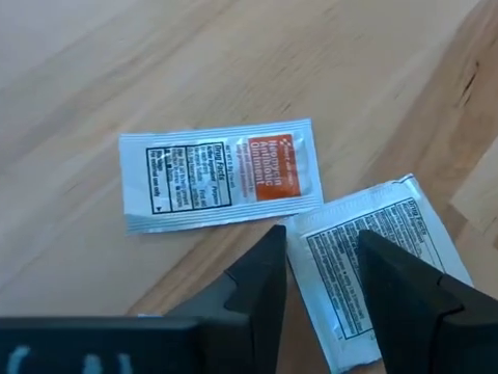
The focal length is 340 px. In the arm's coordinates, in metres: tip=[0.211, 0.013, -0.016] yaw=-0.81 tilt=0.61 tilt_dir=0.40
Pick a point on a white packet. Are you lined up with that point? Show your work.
White packet: pixel (337, 272)
Spot straight below the gripper: (327, 249)
Gap right in the picture ~ 0.002 m
Gap up in the picture ~ -0.007 m
Picture right, in the arm's axes = (cos(yaw), sin(yaw)) = (cos(-0.81), sin(-0.81)) = (0.689, -0.724)
Picture up, in the arm's axes = (-sin(yaw), cos(yaw)) = (0.724, 0.689)
Move = gap right * picture right + gap up * picture up = 0.002 * (0.689, -0.724) + (-0.007) * (0.724, 0.689) = (-0.004, -0.006) m
Goal = tip + move = (0.211, 0.013) + (-0.004, -0.006) = (0.207, 0.007) m
Distance to move = sqrt((-0.004)**2 + (-0.006)**2) = 0.007 m
Lined up (within 0.02 m)? 0.007 < 0.02, so yes
